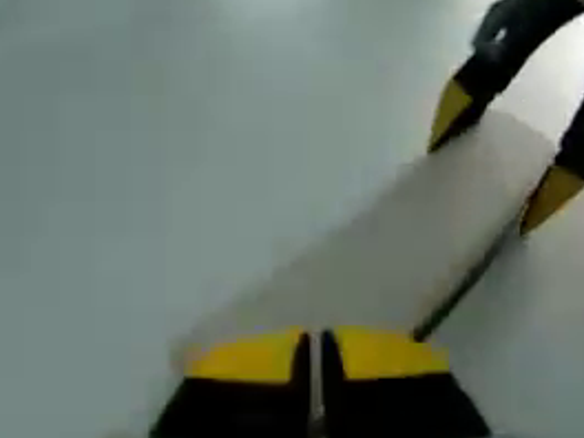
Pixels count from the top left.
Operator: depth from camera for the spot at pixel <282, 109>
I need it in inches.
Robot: 11.5 inches.
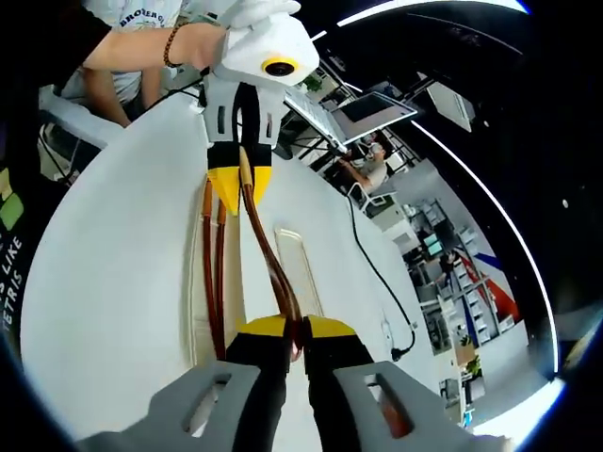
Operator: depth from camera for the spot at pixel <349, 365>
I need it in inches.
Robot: 2.3 inches.
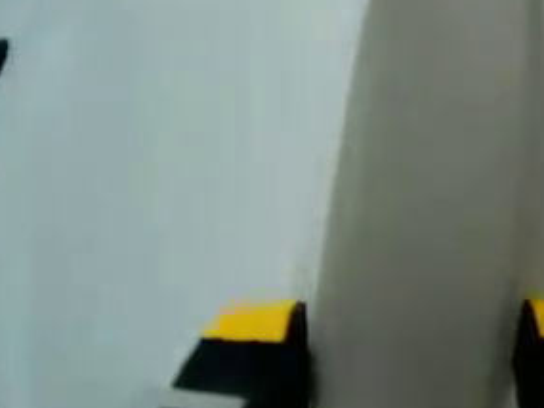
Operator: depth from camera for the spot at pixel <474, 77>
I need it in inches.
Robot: 3.5 inches.
